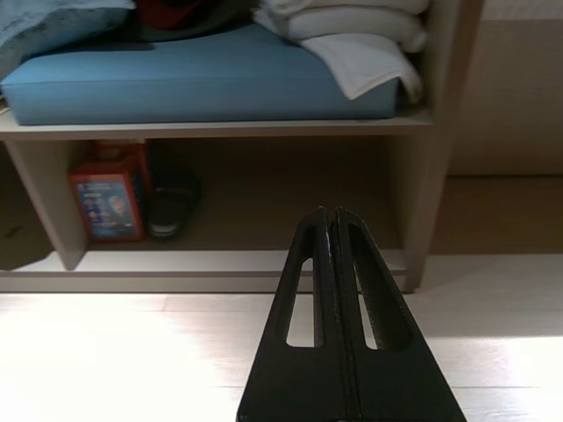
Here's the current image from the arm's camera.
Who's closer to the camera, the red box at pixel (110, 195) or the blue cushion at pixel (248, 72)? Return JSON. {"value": "blue cushion"}
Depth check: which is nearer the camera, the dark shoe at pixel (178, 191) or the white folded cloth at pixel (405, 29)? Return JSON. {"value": "white folded cloth"}
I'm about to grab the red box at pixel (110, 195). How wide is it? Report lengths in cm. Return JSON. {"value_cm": 15.5}
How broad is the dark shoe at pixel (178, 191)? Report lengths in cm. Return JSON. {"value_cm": 11.0}
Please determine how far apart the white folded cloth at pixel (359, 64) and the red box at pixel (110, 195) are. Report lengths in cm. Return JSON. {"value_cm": 63.4}
